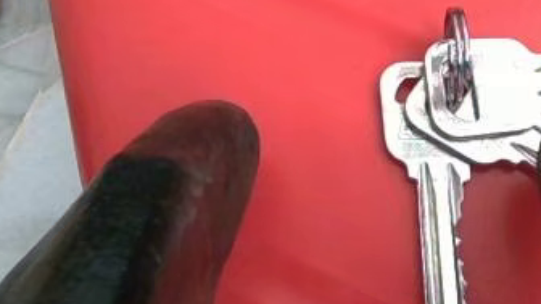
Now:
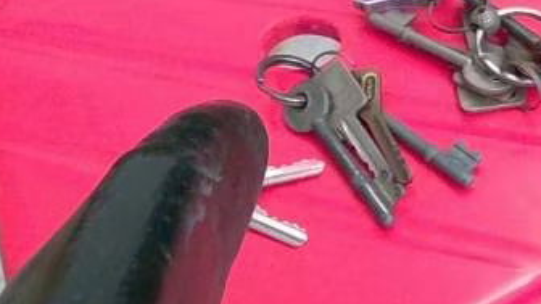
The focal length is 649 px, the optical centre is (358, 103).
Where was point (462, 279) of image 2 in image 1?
out of view
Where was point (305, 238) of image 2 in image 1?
out of view
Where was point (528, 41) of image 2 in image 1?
out of view
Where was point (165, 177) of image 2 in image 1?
on the gripper
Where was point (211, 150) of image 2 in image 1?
on the gripper
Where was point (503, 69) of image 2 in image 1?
out of view
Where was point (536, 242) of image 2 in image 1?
out of view
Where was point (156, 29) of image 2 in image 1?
out of view
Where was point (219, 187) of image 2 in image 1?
on the gripper
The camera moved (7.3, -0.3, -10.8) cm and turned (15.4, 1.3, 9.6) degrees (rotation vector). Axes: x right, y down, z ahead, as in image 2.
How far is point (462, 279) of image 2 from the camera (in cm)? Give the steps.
Same point in image 1: out of view, so can't triangulate
Depth by eye ~ 20.1 cm
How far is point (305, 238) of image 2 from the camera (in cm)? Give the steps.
Same point in image 1: out of view, so can't triangulate
Depth by eye ~ 21.2 cm
